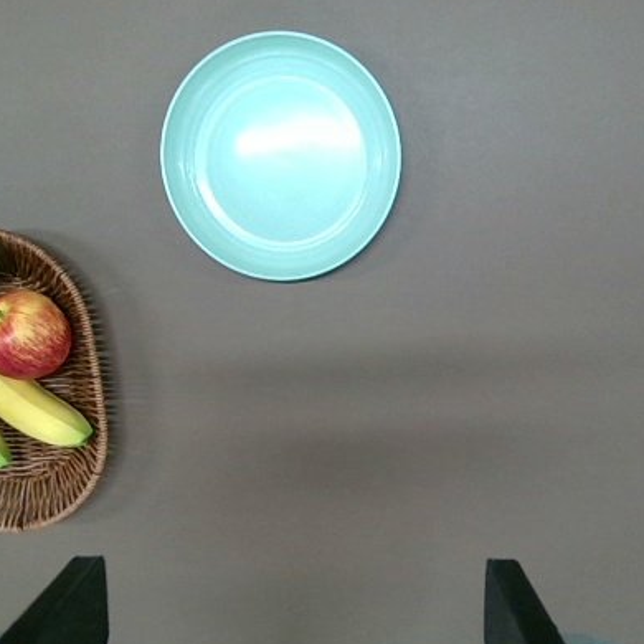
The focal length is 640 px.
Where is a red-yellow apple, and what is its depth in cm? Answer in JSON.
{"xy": [20, 336], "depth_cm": 51.7}
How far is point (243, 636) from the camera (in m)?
0.63
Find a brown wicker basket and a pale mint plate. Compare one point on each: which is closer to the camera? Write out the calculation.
Brown wicker basket: at (45, 481), depth ≈ 60.1 cm
Pale mint plate: at (279, 134), depth ≈ 53.7 cm
Compare the depths: 53.7 < 60.1
Answer: pale mint plate
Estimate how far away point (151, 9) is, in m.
0.53
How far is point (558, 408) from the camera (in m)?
0.57
